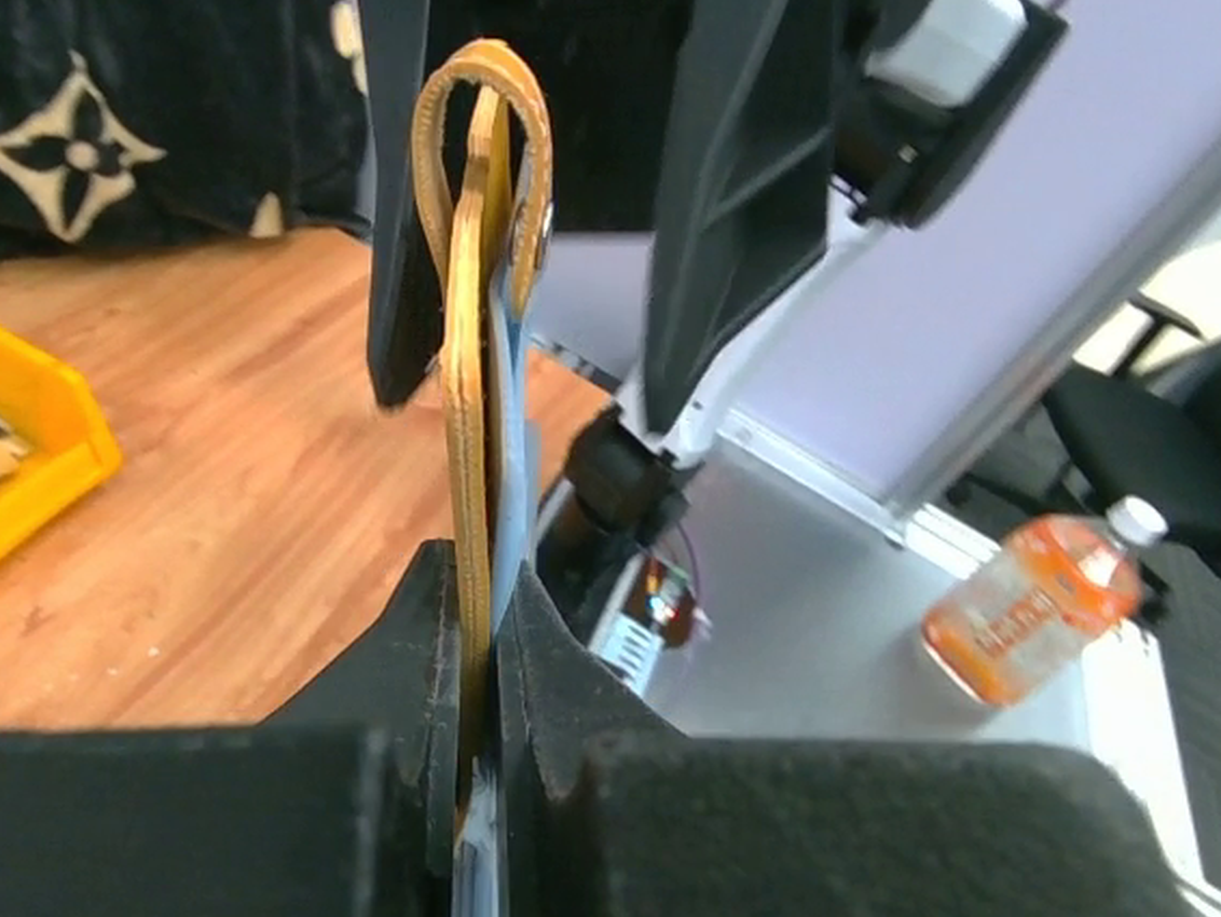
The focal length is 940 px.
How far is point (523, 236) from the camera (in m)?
0.12
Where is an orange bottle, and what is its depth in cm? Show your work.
Position in the image: (1008, 628)
Edges: (950, 671), (1153, 507)
Size in the image = √((1153 - 950)² + (671 - 507)²) = 261 px
True size ≈ 19.9 cm
Distance = focal length × true size / size in the image = 940 × 19.9 / 261 = 71.7 cm
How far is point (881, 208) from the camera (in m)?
0.51
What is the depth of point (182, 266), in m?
0.81
